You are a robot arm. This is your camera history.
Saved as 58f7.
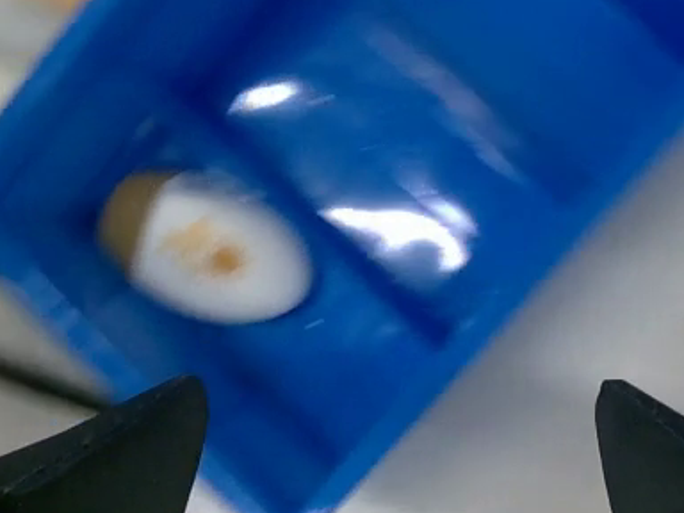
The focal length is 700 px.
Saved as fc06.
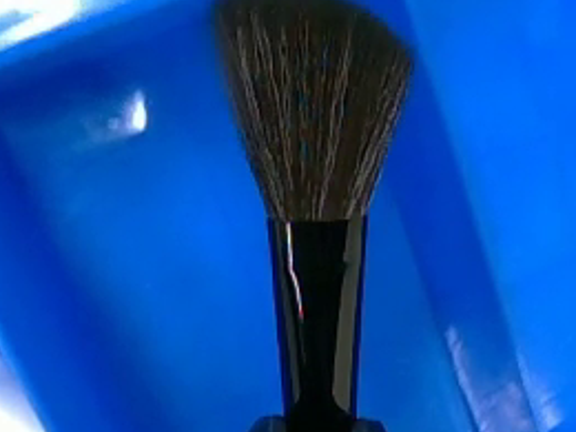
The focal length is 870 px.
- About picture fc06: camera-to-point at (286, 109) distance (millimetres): 124
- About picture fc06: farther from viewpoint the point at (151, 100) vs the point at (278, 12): point at (151, 100)
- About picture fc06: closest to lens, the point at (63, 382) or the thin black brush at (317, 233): thin black brush at (317, 233)
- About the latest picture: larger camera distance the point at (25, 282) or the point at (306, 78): point at (25, 282)
